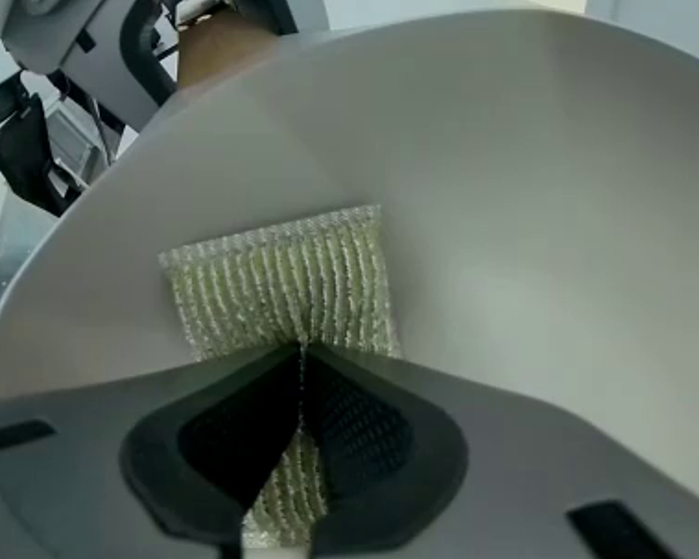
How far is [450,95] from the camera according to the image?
0.091 m

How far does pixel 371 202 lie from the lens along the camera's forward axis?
12.5 centimetres

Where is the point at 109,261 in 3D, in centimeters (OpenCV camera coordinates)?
(-8.9, -0.2, 8.2)

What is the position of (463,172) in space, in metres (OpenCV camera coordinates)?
(0.050, -0.043, 0.109)

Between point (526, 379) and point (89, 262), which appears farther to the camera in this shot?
point (526, 379)

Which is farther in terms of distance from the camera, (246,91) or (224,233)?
(224,233)

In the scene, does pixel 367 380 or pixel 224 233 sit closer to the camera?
pixel 367 380

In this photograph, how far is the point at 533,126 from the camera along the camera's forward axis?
9.3 centimetres

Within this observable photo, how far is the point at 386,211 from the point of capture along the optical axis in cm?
12.6

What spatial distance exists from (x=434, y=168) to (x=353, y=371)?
0.278ft

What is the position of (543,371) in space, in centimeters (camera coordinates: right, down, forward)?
(8.2, 4.2, 11.1)

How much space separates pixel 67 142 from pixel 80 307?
8.664 ft

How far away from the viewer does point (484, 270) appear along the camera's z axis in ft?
0.407

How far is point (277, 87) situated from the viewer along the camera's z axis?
0.276 feet

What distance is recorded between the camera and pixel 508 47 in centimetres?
7.5

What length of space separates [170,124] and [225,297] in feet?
0.254

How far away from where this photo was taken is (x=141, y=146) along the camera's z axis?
74mm

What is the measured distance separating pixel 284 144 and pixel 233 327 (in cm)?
8.4

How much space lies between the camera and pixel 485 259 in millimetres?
123

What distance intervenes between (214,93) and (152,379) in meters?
0.100

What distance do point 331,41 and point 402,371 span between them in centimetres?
11.7
